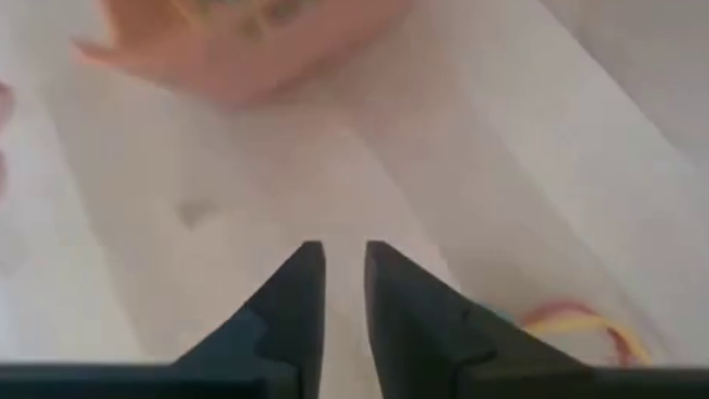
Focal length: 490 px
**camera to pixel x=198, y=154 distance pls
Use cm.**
The depth is 23.9 centimetres.

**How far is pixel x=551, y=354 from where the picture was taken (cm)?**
The depth is 6.5 centimetres.

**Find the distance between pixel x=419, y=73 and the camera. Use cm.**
Roughly 22.1 centimetres from the viewpoint.

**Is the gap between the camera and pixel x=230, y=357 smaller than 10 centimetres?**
yes

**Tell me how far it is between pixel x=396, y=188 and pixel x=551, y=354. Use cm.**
Approximately 15.0 centimetres.

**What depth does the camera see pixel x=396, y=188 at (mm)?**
Maybe 213 millimetres.

